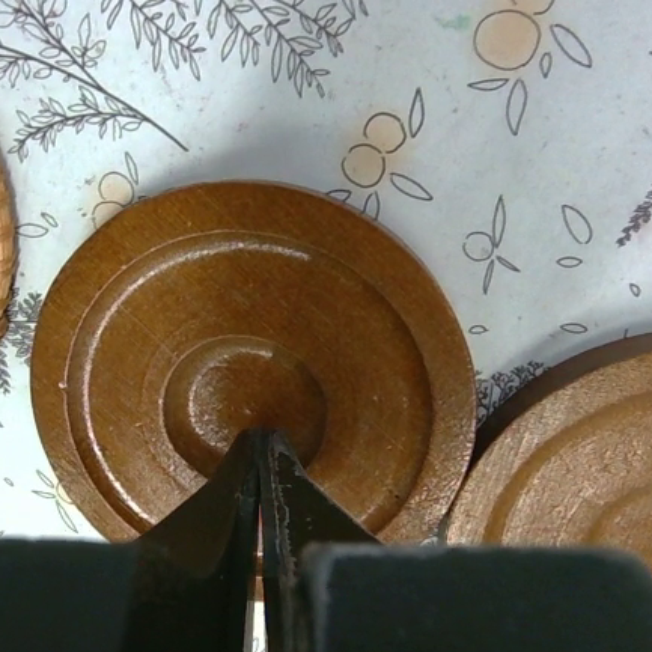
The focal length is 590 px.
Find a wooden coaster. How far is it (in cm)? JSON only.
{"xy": [223, 309], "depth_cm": 13.7}
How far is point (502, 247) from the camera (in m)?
0.131
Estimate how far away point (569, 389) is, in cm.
12.9
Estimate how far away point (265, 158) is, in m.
0.132
